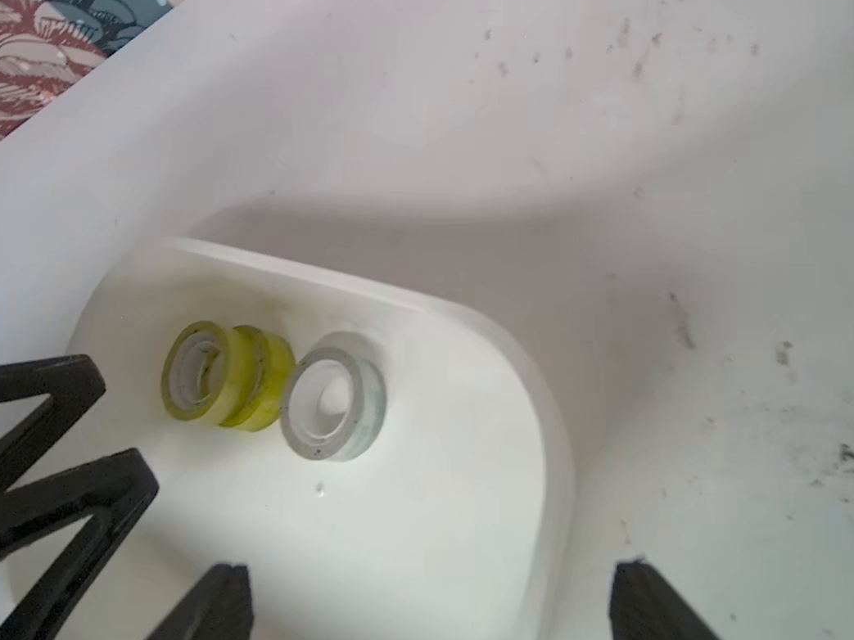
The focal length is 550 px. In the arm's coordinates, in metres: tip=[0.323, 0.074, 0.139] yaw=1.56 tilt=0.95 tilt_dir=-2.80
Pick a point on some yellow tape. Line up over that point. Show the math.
Yellow tape: at (224, 385)
Going straight down, the gripper lands at: (525, 569)
Error right in the image ≈ -0.147 m
Error up in the image ≈ 0.064 m
Image right, in the arm's axes = (cos(yaw), sin(yaw)) = (cos(1.56), sin(1.56)) = (0.011, 1.000)
Image up, in the arm's axes = (-sin(yaw), cos(yaw)) = (-1.000, 0.011)
Move = error right × image right + error up × image up = -0.147 × (0.011, 1.000) + 0.064 × (-1.000, 0.011) = (-0.066, -0.146) m
New position = tip + move = (0.323, 0.074) + (-0.066, -0.146) = (0.257, -0.072) m
Distance to move = √((-0.066)² + (-0.146)²) = 0.160 m
Lined up already (within 0.02 m)? 0.160 ≥ 0.02, so no
